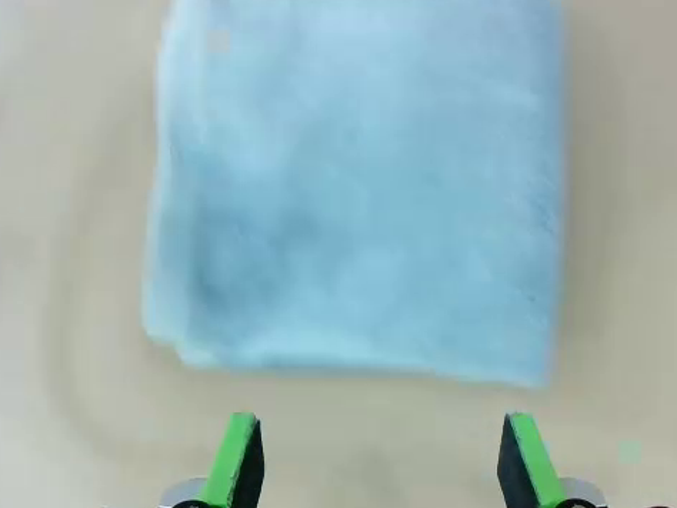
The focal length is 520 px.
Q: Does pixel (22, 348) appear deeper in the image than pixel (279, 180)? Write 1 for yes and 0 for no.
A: 1
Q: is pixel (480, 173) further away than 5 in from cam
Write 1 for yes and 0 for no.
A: 1
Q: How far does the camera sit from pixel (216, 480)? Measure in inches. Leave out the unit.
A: 4.3
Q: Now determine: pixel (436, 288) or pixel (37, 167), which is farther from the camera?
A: pixel (37, 167)
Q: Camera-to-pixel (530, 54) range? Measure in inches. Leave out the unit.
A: 7.1
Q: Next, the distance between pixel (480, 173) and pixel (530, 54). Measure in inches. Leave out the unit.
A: 2.0
